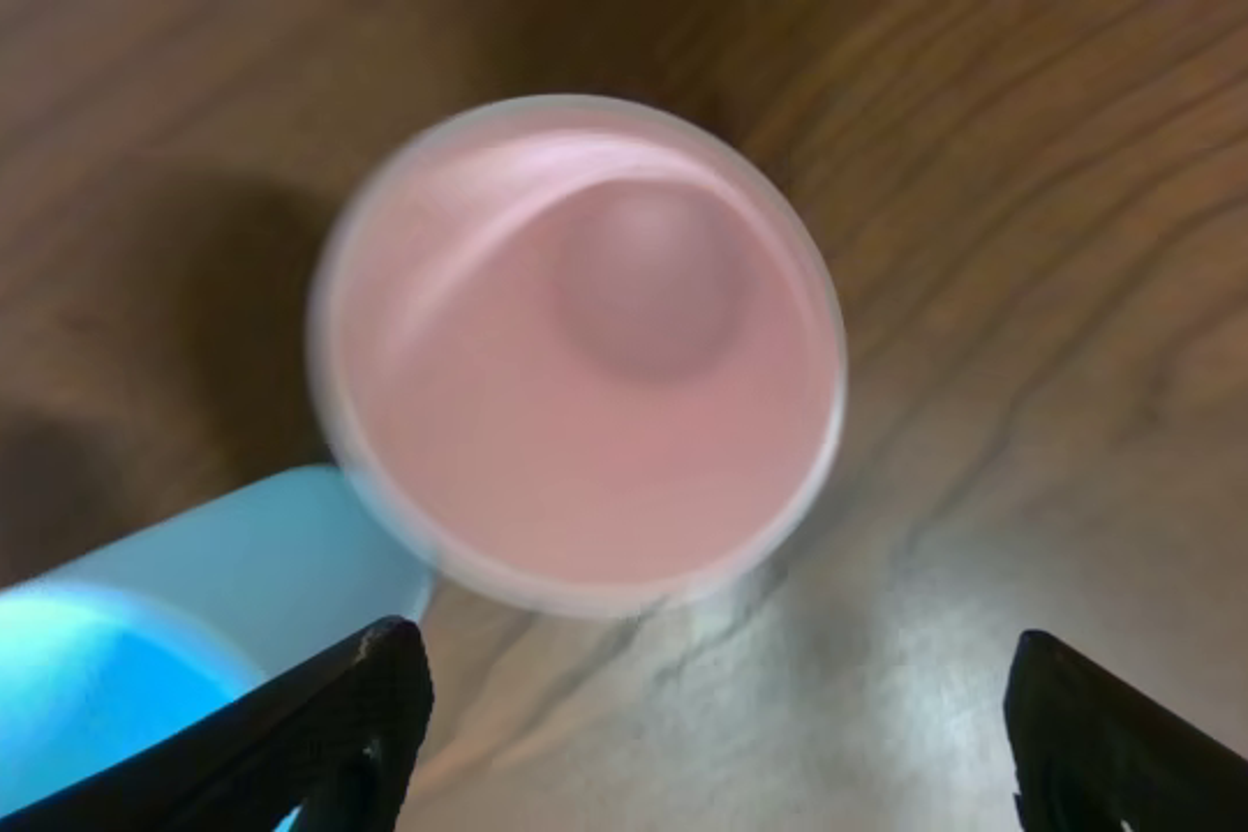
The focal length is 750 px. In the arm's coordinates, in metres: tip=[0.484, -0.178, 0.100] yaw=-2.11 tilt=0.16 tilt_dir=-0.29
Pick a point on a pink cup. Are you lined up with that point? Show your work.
Pink cup: pixel (578, 359)
Where the gripper would land: (725, 433)
Offset right in the picture ≈ -0.036 m
Offset up in the picture ≈ 0.021 m
Picture right, in the arm's axes = (cos(yaw), sin(yaw)) = (cos(-2.11), sin(-2.11)) = (-0.513, -0.858)
Picture up, in the arm's axes = (-sin(yaw), cos(yaw)) = (0.858, -0.513)
Move = offset right * picture right + offset up * picture up = -0.036 * (-0.513, -0.858) + 0.021 * (0.858, -0.513) = (0.036, 0.020) m
Goal = tip + move = (0.484, -0.178) + (0.036, 0.020) = (0.520, -0.158) m
Length of the move = sqrt(0.036^2 + 0.020^2) = 0.041 m
Lined up (within 0.02 m)? 0.041 >= 0.02, so no
